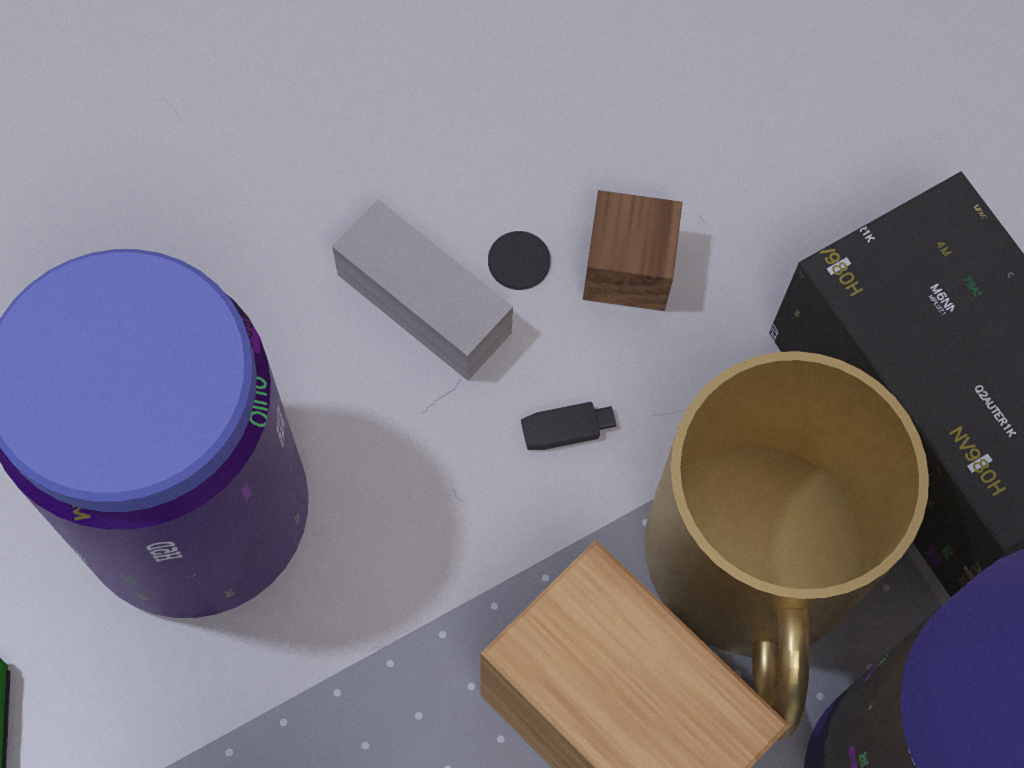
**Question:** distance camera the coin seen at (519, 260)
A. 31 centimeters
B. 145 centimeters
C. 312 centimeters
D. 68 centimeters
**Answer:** D.

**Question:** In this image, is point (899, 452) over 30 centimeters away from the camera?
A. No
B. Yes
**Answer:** B.

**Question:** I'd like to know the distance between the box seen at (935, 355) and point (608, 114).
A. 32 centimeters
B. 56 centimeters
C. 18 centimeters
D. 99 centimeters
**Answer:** C.

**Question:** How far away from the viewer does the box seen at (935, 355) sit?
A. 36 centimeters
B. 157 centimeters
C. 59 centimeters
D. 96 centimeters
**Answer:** C.

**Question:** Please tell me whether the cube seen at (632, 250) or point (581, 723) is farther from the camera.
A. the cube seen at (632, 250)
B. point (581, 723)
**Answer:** A.

